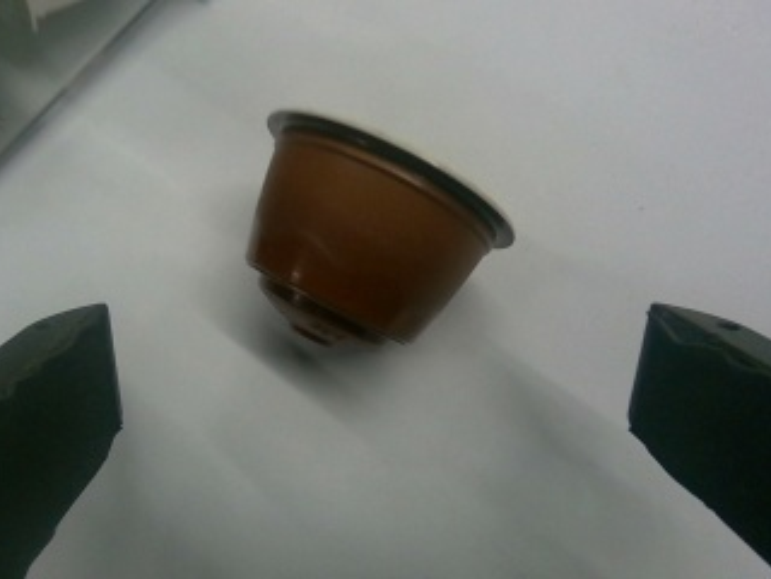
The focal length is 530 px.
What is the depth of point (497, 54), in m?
0.154
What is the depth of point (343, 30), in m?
0.157
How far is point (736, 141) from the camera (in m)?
0.143
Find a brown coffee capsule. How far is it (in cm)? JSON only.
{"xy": [365, 227], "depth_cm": 8.7}
